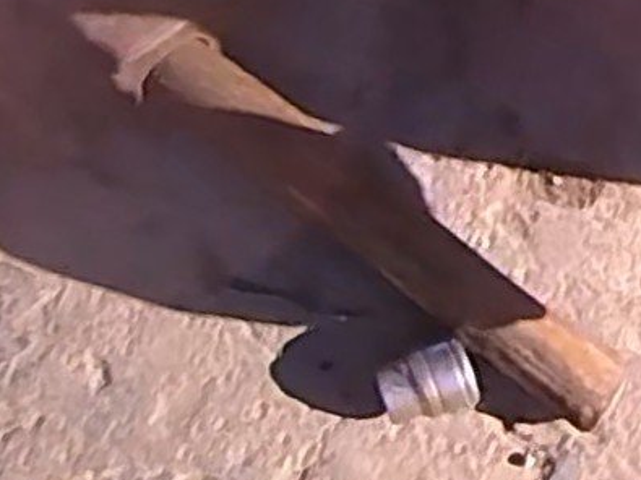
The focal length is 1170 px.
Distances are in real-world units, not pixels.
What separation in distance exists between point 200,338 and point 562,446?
0.158 m

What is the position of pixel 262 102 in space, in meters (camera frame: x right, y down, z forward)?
(-0.025, -0.059, 0.507)

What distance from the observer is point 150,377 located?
492 mm

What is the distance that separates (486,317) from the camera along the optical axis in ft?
1.535

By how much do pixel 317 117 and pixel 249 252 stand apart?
0.068 meters

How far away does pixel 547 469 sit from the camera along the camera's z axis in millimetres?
476

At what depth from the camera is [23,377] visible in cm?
49.1

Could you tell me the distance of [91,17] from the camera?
0.491 m

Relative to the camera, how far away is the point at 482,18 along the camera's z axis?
56.1cm

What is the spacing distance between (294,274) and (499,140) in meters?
0.114

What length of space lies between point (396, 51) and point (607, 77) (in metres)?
0.099

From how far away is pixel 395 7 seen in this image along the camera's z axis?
1.845 feet

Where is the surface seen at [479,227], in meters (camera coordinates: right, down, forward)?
(0.071, -0.005, 0.518)

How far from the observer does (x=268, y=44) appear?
1.804ft

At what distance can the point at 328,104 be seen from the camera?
1.757ft

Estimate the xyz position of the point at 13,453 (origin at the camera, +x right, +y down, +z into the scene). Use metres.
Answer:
(-0.124, 0.087, 0.477)

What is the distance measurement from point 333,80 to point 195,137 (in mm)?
69
